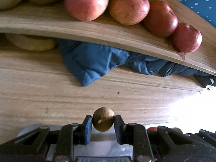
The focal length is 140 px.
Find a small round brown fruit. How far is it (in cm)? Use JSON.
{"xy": [103, 118], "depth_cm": 13.9}
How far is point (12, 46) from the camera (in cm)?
21.4
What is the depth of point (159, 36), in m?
0.245
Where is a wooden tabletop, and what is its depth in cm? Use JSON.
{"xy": [26, 90], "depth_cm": 19.4}
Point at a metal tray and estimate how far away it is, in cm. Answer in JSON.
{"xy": [101, 144], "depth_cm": 19.5}
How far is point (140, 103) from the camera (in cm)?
25.3
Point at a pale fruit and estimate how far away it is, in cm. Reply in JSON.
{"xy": [30, 42], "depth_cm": 20.4}
